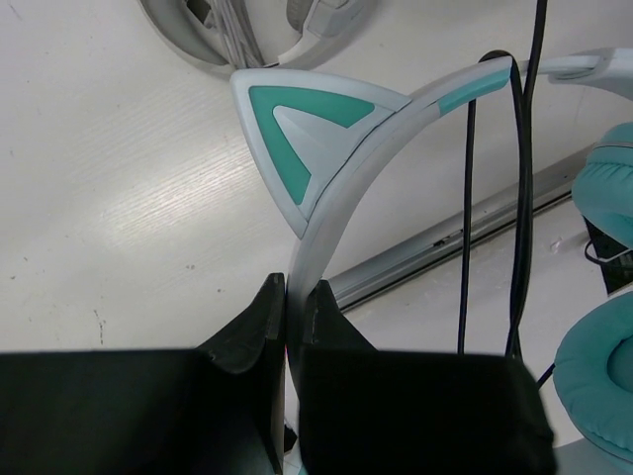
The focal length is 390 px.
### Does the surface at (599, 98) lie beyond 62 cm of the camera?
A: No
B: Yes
A

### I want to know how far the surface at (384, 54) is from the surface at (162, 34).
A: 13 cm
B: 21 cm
B

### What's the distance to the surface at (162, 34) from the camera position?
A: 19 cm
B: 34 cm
B

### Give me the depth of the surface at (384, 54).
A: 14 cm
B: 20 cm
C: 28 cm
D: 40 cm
D

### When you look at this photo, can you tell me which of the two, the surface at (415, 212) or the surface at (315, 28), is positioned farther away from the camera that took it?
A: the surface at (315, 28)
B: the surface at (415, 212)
B

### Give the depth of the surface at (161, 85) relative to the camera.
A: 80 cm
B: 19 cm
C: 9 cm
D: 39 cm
D

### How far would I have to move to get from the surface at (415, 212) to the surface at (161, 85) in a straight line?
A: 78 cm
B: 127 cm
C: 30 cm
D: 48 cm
C

